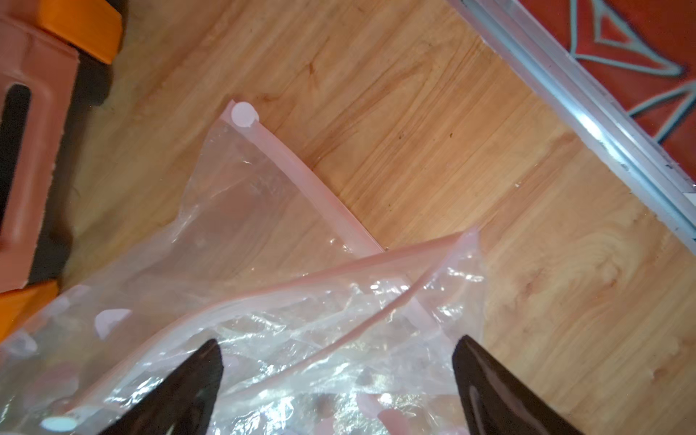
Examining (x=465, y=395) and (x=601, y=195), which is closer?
(x=465, y=395)

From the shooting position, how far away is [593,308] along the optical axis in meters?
0.189

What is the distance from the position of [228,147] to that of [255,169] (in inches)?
1.00

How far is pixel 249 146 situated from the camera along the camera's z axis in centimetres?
18.5

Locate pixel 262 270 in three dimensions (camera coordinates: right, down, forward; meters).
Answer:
(-0.060, 0.042, 0.188)

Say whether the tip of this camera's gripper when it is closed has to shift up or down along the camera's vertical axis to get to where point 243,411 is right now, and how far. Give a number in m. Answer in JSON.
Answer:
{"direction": "down", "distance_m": 0.093}

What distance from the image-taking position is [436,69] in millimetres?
183

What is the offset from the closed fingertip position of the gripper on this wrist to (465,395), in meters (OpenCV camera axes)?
(0.046, 0.013, -0.004)

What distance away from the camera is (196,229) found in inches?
7.38

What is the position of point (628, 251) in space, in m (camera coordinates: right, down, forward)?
(0.222, 0.028, 0.187)

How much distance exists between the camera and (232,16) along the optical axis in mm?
182

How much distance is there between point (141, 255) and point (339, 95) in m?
0.190

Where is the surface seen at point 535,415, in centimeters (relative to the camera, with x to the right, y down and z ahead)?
(4.8, 4.7, 6.0)

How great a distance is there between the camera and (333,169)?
186 mm

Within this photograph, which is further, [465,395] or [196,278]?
[196,278]

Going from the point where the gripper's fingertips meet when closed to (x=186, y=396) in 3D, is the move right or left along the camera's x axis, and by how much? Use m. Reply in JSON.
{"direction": "left", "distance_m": 0.048}

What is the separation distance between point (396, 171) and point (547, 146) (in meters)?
0.116

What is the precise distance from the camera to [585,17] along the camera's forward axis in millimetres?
201

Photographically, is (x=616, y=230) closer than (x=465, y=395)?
No

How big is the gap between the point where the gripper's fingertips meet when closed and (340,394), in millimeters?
123

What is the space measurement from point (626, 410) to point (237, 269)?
0.321 m

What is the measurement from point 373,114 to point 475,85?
0.079m

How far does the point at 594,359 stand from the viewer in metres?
0.190

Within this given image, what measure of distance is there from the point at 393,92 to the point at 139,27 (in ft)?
0.645

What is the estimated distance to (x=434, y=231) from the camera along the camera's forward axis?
18.7 cm
